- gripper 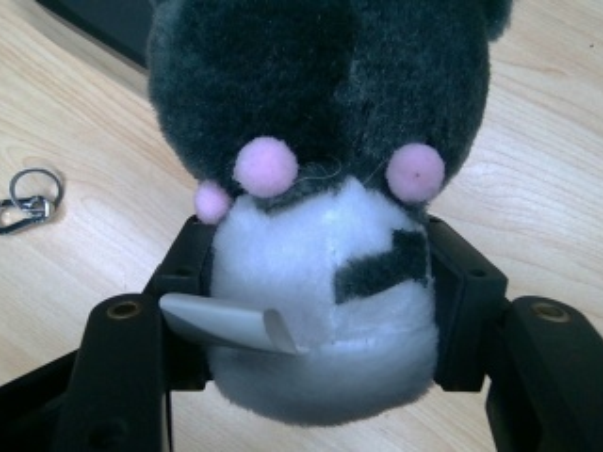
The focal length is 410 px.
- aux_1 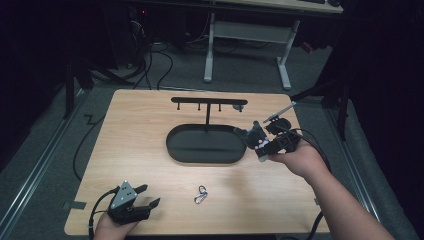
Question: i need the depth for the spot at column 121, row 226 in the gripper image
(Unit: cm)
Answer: about 26.1 centimeters

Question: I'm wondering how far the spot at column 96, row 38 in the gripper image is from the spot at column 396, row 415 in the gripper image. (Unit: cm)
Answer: about 31.1 centimeters

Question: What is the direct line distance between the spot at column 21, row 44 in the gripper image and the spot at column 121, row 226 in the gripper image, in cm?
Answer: about 14.8 centimeters

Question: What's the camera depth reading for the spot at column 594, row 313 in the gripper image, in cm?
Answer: about 24.9 centimeters

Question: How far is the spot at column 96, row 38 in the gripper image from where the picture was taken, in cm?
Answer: about 26.8 centimeters

